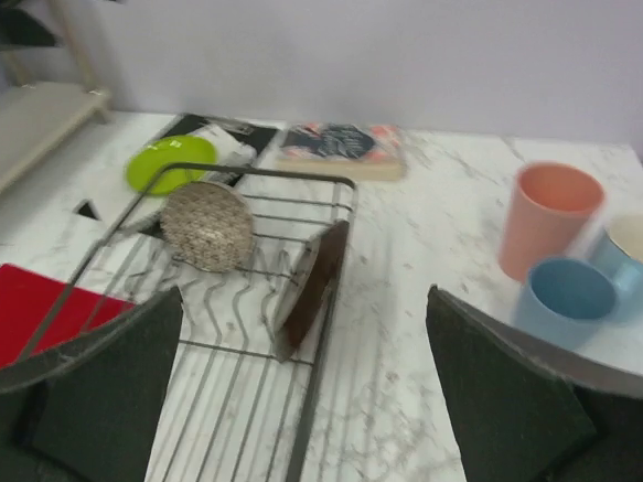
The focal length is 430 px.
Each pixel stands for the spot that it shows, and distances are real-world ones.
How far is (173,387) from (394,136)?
504 millimetres

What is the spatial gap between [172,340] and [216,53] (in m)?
0.710

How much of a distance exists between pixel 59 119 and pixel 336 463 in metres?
0.702

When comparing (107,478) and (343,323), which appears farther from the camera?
(343,323)

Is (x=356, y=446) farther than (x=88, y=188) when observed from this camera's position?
No

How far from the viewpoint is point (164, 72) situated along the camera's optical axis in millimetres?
784

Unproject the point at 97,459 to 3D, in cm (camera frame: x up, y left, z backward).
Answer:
(-4.6, 4.7, -8.9)

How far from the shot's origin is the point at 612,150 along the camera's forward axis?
28.04 inches

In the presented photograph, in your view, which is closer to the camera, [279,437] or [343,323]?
[279,437]

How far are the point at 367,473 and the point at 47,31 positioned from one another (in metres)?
0.516

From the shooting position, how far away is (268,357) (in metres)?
0.470

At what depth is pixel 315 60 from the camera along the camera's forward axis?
0.714m

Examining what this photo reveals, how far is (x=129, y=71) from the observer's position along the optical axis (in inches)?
31.36

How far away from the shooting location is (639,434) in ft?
0.183

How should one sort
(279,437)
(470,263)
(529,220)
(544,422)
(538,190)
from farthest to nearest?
1. (470,263)
2. (538,190)
3. (529,220)
4. (279,437)
5. (544,422)

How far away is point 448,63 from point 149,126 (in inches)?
21.54

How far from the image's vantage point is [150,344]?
0.119 meters

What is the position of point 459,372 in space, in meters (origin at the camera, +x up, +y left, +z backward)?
(-0.036, -0.038, -0.118)

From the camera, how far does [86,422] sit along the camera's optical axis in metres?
0.085

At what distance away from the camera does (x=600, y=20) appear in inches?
23.50

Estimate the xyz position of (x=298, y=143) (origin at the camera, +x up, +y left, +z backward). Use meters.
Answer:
(0.159, 0.038, -0.706)

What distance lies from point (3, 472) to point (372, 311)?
46.4 cm

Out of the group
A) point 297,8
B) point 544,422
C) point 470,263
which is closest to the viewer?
point 544,422
